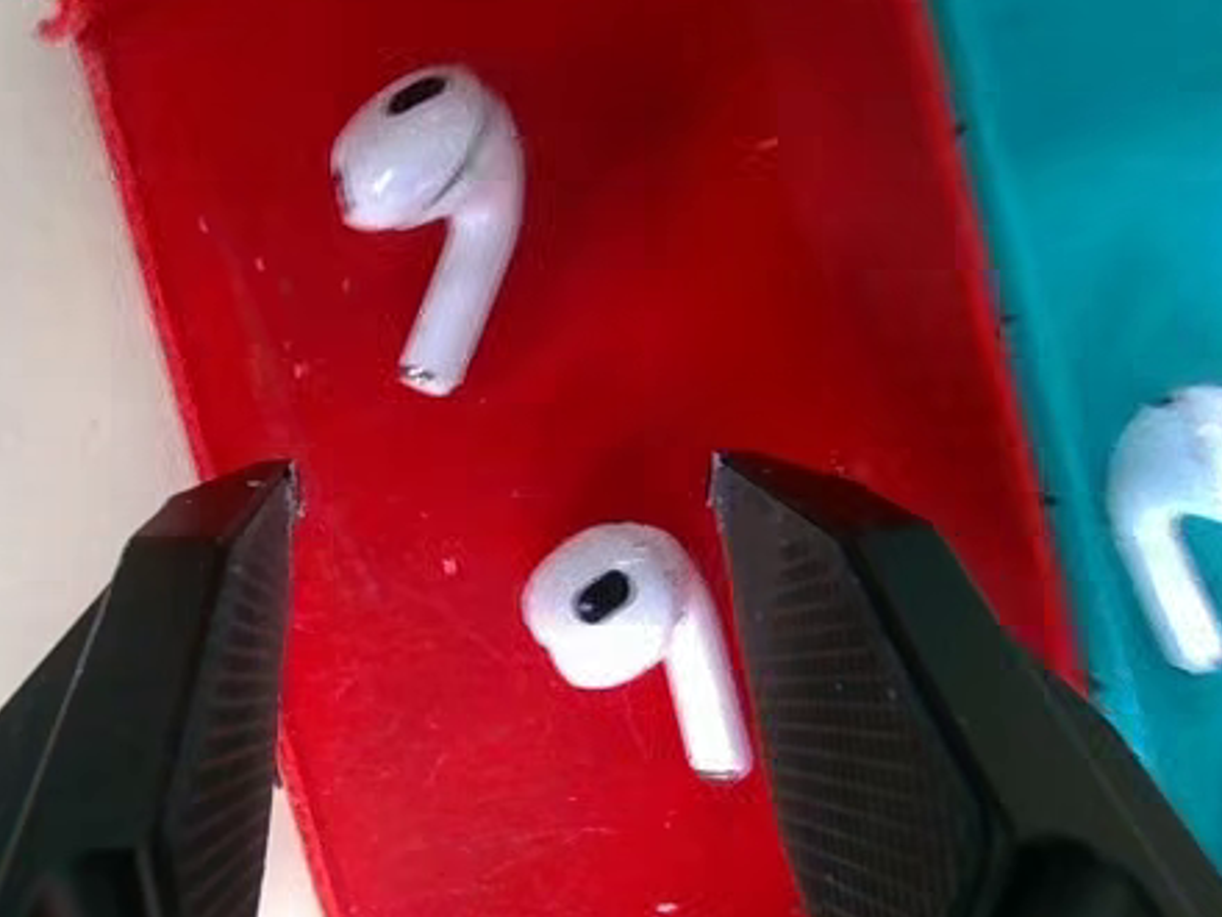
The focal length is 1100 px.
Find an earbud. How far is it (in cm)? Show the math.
Position in the image: (431, 151)
Edges: (397, 85), (483, 322)
Size in pixels = √((483 - 397)² + (322 - 85)²) = 252 px
Real size ≈ 2.7 cm
Depth = focal length · real size / size in pixels = 1100 · 2.7 / 252 = 11.8 cm
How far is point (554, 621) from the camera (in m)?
0.121
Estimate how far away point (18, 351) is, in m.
0.129
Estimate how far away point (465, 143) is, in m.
0.112
